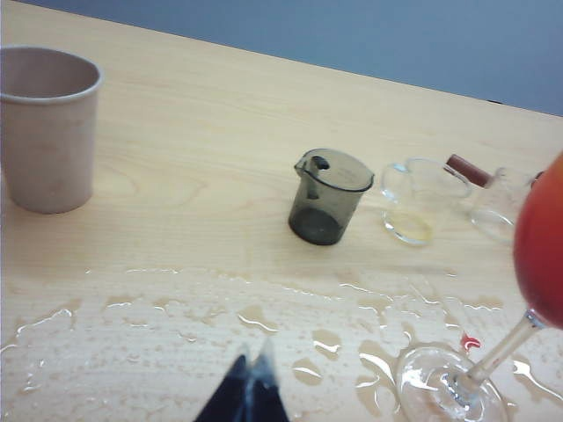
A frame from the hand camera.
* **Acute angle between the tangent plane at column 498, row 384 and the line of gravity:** 90°
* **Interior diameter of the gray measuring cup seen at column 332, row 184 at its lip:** 0.05 m
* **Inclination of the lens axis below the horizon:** 38°
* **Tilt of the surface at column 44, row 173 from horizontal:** 83°
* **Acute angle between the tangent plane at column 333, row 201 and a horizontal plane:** 81°
